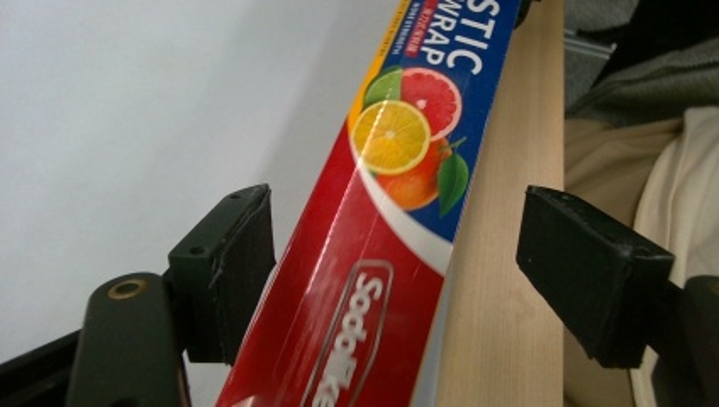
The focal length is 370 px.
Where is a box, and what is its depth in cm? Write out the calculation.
Pixel: (382, 221)
Edges: (318, 182), (453, 240)
Size in pixels = sqrt((453 - 318)**2 + (240 - 182)**2) = 147 px
Physical size ~ 4.9 cm
Distance from the camera = focal length * physical size / size in pixels = 370 * 4.9 / 147 = 12.3 cm
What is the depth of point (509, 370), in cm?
20.1
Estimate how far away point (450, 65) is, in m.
0.136
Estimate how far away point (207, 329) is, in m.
0.073
